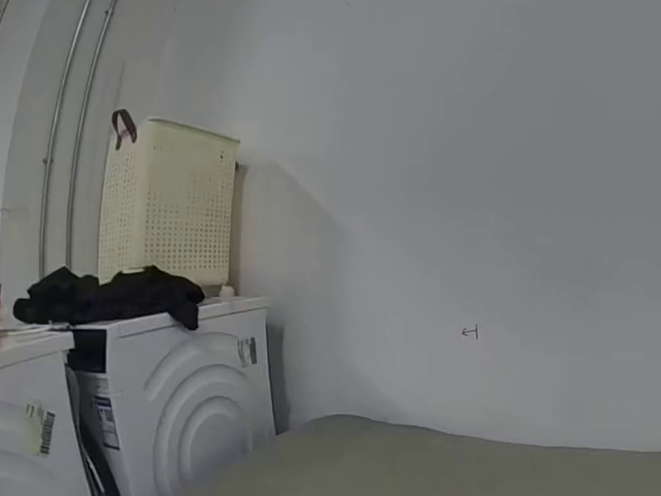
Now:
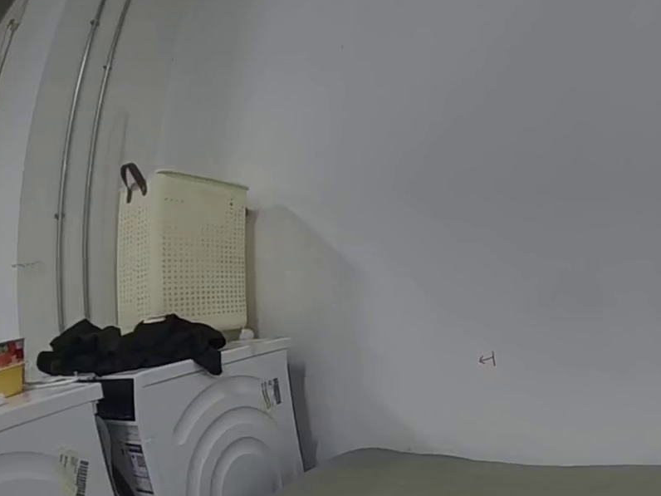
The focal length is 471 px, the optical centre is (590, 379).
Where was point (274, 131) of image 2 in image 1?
[271, 86]
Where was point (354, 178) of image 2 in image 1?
[348, 138]
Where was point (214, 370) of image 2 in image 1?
[190, 325]
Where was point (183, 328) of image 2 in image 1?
[162, 281]
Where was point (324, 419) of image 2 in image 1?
[299, 382]
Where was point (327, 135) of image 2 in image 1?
[325, 92]
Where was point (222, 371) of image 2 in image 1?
[198, 327]
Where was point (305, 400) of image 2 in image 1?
[281, 361]
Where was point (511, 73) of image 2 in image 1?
[518, 43]
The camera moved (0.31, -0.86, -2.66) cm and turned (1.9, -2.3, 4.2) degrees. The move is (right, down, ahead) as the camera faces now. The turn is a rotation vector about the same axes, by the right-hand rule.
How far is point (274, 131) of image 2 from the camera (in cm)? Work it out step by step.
Same point in image 1: (271, 86)
Lens distortion: too large to triangulate
Depth by eye ≈ 118.5 cm
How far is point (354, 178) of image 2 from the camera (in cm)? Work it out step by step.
Same point in image 1: (348, 138)
Lens distortion: too large to triangulate
Depth by eye ≈ 120.1 cm
